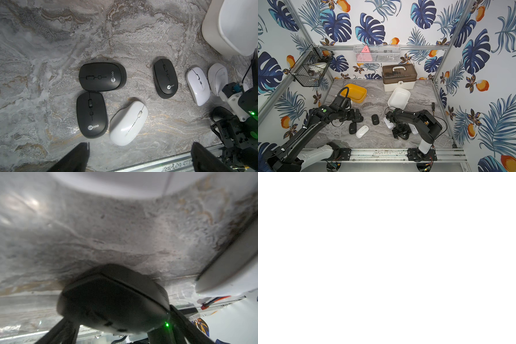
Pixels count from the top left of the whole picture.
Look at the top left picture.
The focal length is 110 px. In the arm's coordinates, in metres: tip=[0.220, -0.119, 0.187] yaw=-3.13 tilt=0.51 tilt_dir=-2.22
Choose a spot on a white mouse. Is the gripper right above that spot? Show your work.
White mouse: pixel (129, 123)
Going straight down, the gripper lands at: (116, 104)
Gap right in the image ≈ 0.024 m
Gap up in the image ≈ -0.036 m
Image right, in the arm's axes = (cos(yaw), sin(yaw)) = (cos(-3.13), sin(-3.13)) = (-1.000, -0.012)
Image up, in the arm's axes = (-sin(yaw), cos(yaw)) = (0.012, -1.000)
Move = gap right · image right + gap up · image up = 0.024 · (-1.000, -0.012) + (-0.036) · (0.012, -1.000) = (-0.024, 0.036) m
New position = tip + move = (0.220, -0.119) + (-0.024, 0.036) = (0.196, -0.083) m
Length of the move = √((-0.024)² + 0.036²) = 0.043 m
Lined up (within 0.02 m)? 0.043 ≥ 0.02, so no
